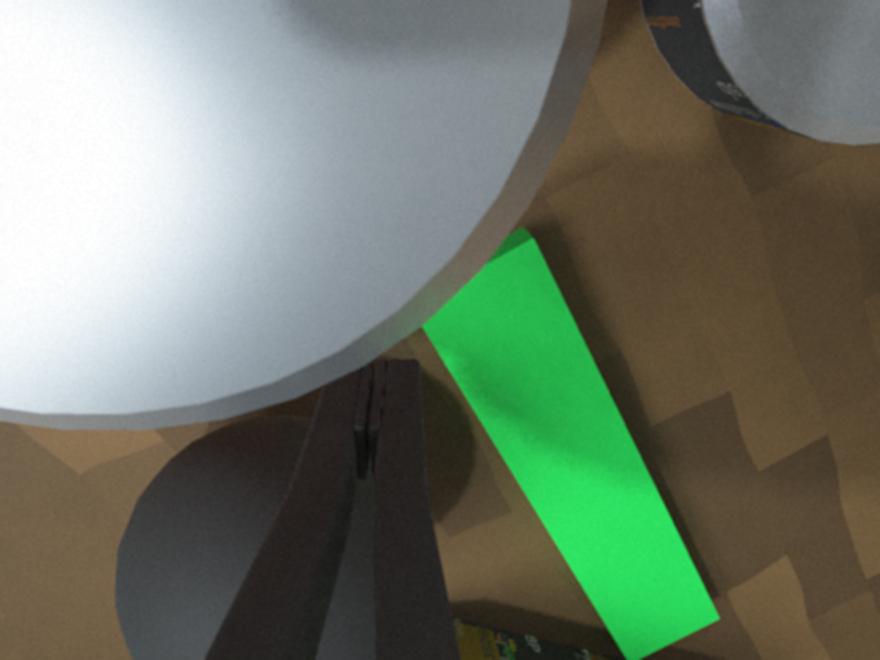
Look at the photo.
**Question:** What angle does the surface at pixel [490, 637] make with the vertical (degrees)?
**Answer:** 0

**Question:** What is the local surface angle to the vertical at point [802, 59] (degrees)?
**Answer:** 90

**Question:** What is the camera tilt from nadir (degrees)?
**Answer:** 26

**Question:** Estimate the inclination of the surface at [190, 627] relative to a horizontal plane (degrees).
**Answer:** 35

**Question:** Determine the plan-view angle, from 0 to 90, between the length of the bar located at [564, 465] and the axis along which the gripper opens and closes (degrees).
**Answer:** 60

